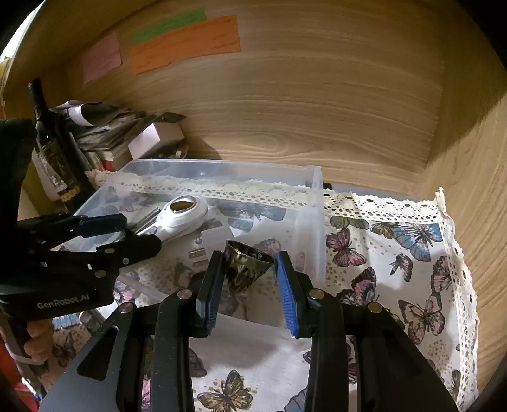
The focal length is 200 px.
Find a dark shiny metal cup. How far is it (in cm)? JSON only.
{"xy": [247, 263], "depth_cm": 11.1}
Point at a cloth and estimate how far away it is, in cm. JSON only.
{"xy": [396, 254], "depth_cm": 18.0}
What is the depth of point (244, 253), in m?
0.122
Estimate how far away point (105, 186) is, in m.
0.201
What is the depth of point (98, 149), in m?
0.246
